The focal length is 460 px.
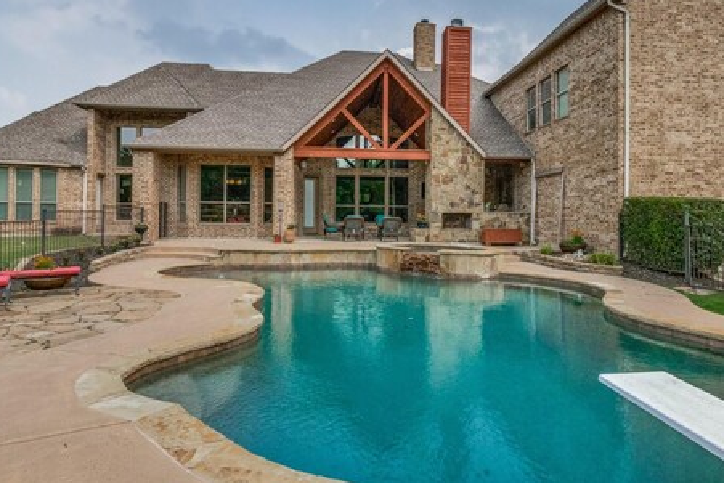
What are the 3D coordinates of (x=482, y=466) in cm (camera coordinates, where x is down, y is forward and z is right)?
(173, 361, 94)

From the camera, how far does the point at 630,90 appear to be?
12072 millimetres

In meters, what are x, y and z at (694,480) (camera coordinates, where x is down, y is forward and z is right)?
(1.73, 3.28, 2.42)

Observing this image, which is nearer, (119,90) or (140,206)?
(140,206)

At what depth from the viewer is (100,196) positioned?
20.7m

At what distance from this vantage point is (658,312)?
707 centimetres

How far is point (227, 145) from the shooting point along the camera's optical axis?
16.4m

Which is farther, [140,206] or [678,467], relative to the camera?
[140,206]

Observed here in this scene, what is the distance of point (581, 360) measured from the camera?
5838 millimetres

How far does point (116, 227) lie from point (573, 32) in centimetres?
1947

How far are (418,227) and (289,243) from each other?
536cm

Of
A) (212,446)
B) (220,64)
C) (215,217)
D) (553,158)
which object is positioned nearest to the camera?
(212,446)

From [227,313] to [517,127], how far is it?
52.3ft

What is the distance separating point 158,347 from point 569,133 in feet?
46.6

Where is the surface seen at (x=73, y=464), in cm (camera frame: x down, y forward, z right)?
(128, 286, -166)

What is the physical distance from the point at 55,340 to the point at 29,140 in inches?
744

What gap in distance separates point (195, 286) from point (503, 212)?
39.9 ft

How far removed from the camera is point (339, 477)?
3.43 m

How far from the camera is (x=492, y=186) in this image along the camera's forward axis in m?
20.0

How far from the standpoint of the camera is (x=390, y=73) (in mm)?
16114

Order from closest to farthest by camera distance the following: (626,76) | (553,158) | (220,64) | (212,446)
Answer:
(212,446)
(626,76)
(553,158)
(220,64)

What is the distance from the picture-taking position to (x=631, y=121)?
1214 cm
